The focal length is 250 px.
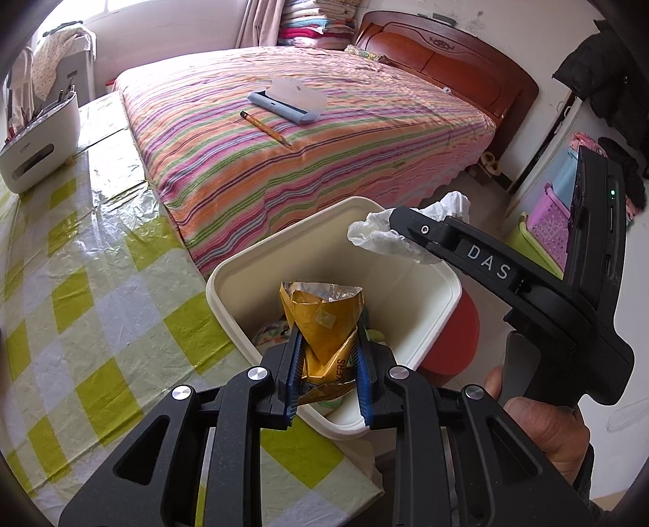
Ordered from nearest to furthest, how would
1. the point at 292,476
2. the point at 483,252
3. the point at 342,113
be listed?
the point at 483,252, the point at 292,476, the point at 342,113

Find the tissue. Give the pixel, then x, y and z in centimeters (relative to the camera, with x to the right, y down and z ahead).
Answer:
(381, 235), at (3.6, -2.0, 15.9)

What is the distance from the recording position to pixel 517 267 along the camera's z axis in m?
0.07

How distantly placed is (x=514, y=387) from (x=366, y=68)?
1.54 m

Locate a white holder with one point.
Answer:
(41, 142)

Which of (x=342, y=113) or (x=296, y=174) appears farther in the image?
(x=342, y=113)

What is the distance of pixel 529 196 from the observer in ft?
3.12

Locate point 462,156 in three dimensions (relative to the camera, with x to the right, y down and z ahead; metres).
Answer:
(0.663, -0.533, 1.001)

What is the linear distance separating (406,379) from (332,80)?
880 millimetres

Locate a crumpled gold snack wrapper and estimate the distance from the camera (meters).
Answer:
[322,316], 0.095 meters

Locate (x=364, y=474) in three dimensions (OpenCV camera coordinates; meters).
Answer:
(0.028, 0.150, 0.132)

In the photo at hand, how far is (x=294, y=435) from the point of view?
0.14 metres

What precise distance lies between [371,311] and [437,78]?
6.685ft

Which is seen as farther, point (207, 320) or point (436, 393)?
point (207, 320)

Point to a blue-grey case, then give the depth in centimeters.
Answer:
(282, 107), 37.3 centimeters

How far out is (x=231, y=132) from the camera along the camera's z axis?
330 millimetres

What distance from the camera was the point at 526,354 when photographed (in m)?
0.09

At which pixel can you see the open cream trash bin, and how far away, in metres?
(402, 287), 0.312 metres

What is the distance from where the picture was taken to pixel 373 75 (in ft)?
3.11

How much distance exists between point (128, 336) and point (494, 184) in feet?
7.28

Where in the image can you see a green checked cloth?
(81, 283)

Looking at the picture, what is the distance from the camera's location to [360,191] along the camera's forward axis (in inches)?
20.85

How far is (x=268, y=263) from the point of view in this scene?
0.23 m
